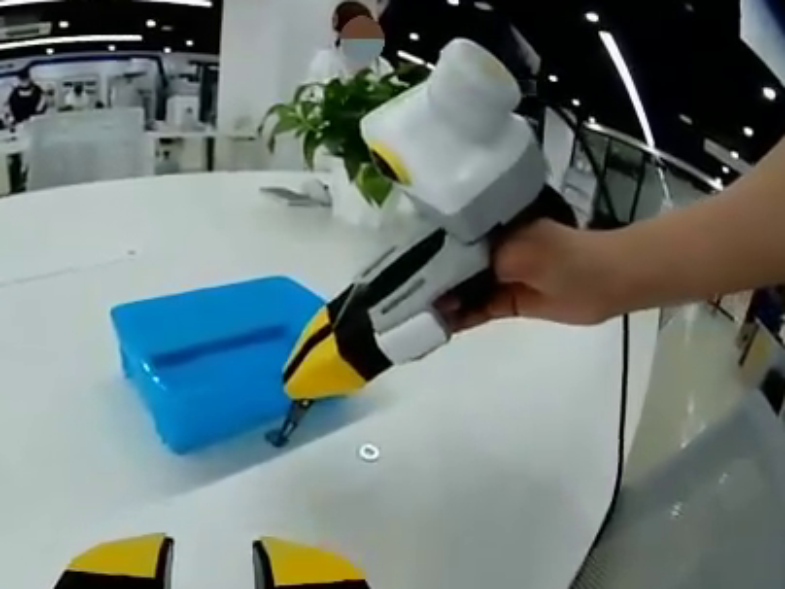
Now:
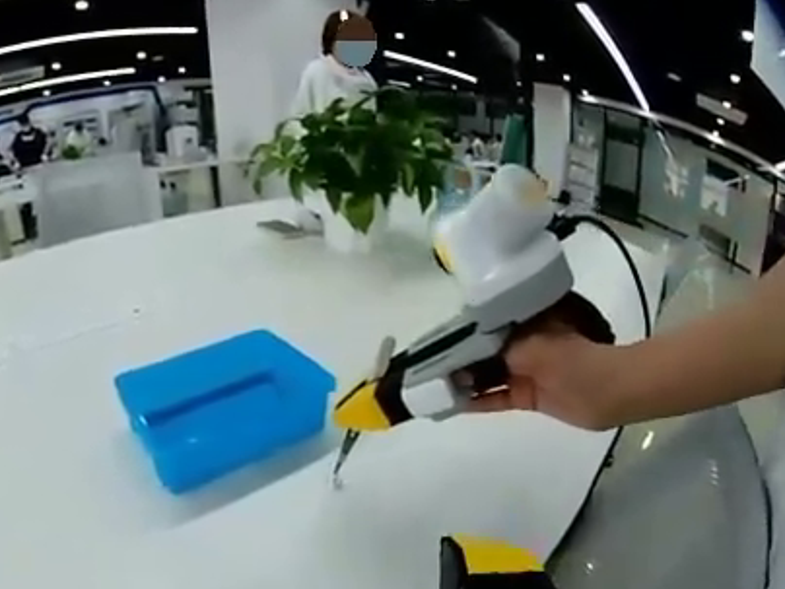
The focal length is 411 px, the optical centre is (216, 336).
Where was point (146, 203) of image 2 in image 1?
[140, 164]
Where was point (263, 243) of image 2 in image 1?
[265, 207]
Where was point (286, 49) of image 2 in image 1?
[299, 33]
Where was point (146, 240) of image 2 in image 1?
[142, 190]
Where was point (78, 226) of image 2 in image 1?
[70, 178]
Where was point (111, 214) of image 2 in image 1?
[105, 171]
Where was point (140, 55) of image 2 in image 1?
[150, 23]
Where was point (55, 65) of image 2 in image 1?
[62, 23]
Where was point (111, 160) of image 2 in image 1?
[109, 120]
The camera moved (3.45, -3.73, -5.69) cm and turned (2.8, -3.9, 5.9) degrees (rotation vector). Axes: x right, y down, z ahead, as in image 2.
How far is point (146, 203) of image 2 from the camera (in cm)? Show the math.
Match in image 1: (140, 164)
Lens distortion: too large to triangulate
Depth ≈ 171.7 cm
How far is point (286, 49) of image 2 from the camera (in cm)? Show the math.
Match in image 1: (299, 33)
Lens distortion: too large to triangulate
Depth ≈ 241.1 cm
